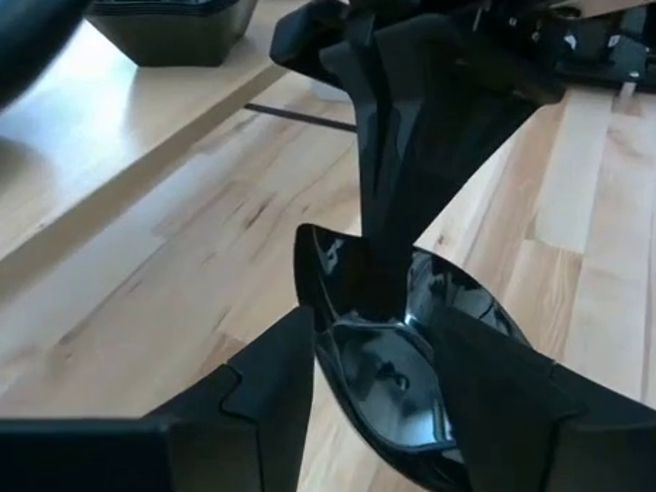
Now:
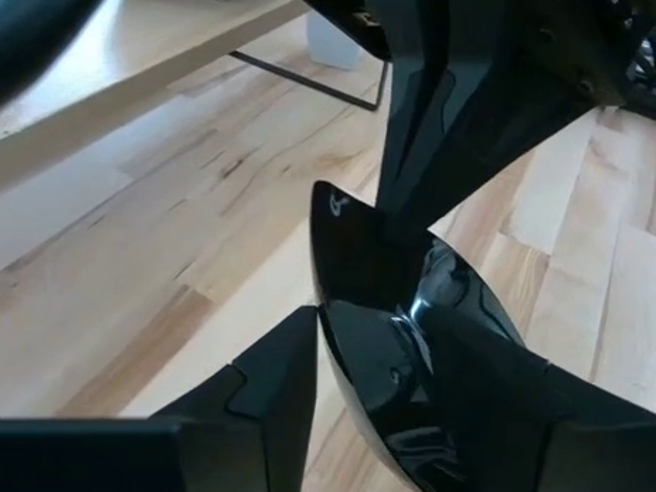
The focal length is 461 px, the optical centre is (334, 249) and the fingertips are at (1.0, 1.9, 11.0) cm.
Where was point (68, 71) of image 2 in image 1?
[91, 159]
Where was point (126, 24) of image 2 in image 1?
[140, 105]
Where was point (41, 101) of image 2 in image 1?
[70, 191]
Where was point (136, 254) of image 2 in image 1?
[175, 311]
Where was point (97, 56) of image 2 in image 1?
[114, 140]
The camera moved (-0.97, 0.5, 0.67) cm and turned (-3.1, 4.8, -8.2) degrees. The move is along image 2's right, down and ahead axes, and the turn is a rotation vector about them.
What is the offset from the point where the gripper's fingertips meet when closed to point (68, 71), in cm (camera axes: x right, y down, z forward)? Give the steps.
In image 1: (91, 159)
Lens distortion: small
Without the rotation = (91, 159) rotated by (3.1, -4.8, 8.2) degrees = (54, 89)
Disparity in y = 89 - 71 = 18 px
Pixels from centre = 89 - 249 = -160 px
Depth = (focal length * move down - pixels from centre * move ahead) / disparity = (461 * 0.5 - (-160) * 0.67) / 18 = (230.5 - (-107.2)) / 18 = 337.7 / 18 = 18.8 cm
Right of the camera = (x - centre x) * depth / focal length = (68 - 334) * 18.8 / 461 = -10.8 cm
Down from the camera = (y - centre y) * depth / focal length = (71 - 249) * 18.8 / 461 = -7.3 cm
From the fingertips = (right, down, depth) - fingertips = (-10.8, -7.3, 18.8) - (1.0, 1.9, 11.0) = (-11.8, -9.2, 7.8) cm
If I closed now, would that point be between the fingertips? no
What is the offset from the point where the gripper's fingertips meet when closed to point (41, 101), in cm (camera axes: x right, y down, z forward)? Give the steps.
In image 1: (70, 191)
Lens distortion: small
Without the rotation = (70, 191) rotated by (3.1, -4.8, 8.2) degrees = (27, 119)
Disparity in y = 119 - 101 = 18 px
Pixels from centre = 119 - 249 = -130 px
Depth = (focal length * move down - pixels from centre * move ahead) / disparity = (461 * 0.5 - (-130) * 0.67) / 18 = (230.5 - (-87.1)) / 18 = 317.6 / 18 = 17.6 cm
Right of the camera = (x - centre x) * depth / focal length = (41 - 334) * 17.6 / 461 = -11.2 cm
Down from the camera = (y - centre y) * depth / focal length = (101 - 249) * 17.6 / 461 = -5.7 cm
From the fingertips = (right, down, depth) - fingertips = (-11.2, -5.7, 17.6) - (1.0, 1.9, 11.0) = (-12.2, -7.6, 6.6) cm
If I closed now, would that point be between the fingertips? no
